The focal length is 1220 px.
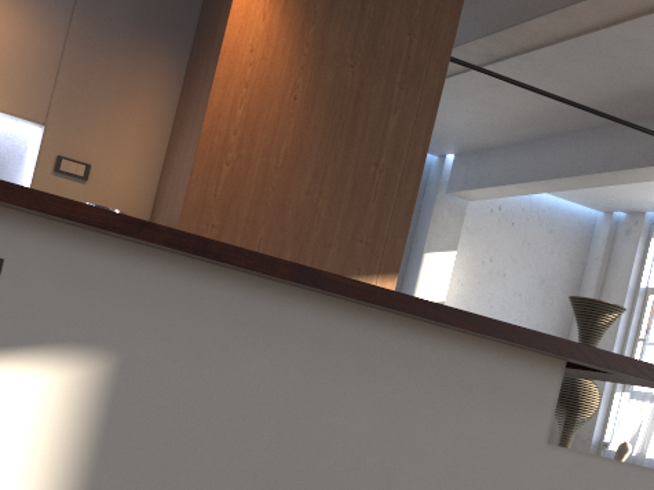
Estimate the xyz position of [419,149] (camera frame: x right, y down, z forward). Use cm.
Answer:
(43, -44, 577)

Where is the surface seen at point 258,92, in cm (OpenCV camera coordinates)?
(-30, -67, 547)

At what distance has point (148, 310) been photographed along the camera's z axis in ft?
10.3

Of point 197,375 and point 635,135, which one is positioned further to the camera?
point 635,135

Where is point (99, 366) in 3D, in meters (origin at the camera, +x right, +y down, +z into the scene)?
(-0.57, 0.31, 3.08)

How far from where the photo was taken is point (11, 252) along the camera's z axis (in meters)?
3.01

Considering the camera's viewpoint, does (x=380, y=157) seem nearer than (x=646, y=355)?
Yes

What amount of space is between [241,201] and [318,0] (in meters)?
0.97

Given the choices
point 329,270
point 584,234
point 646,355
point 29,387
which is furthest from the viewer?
point 584,234

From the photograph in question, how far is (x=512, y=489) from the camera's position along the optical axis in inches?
139

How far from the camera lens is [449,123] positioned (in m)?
14.1

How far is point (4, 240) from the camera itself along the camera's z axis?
300cm

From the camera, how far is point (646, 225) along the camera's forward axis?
1631 centimetres

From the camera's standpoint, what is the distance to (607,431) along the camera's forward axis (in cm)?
1595

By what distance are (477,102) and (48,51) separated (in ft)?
25.7

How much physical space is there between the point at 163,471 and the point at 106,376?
29 centimetres

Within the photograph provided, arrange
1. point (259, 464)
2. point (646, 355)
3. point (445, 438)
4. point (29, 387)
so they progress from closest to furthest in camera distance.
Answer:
1. point (29, 387)
2. point (259, 464)
3. point (445, 438)
4. point (646, 355)

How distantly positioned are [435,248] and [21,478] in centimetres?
1298

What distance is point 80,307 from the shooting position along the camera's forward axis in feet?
10.1

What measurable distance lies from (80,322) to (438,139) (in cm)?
1228

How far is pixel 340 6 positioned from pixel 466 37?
3.99m

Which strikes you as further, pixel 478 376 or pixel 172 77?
pixel 172 77

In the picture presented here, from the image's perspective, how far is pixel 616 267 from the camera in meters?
16.6
